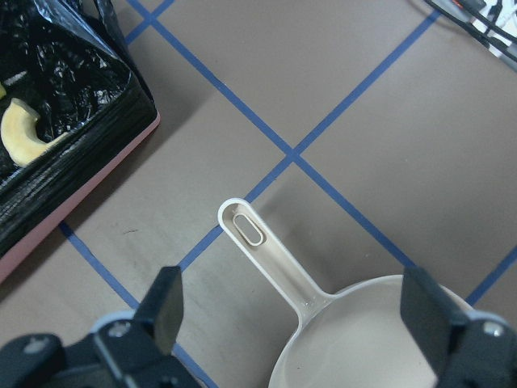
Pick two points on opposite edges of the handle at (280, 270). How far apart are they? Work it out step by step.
True span ≈ 12.8 cm
Edge pixels: (222, 204), (317, 312)
Apparent span = √((317 − 222)² + (312 − 204)²) = 144 px
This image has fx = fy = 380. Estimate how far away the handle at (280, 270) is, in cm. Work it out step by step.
Distance from the camera = focal length × true span / apparent span = 380 × 12.8 / 144 = 33.8 cm
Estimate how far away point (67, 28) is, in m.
0.326
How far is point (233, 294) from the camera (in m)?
0.339
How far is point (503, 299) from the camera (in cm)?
33.1
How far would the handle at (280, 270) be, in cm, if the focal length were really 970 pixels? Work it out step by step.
Distance from the camera = focal length × true span / apparent span = 970 × 12.8 / 144 = 86.2 cm
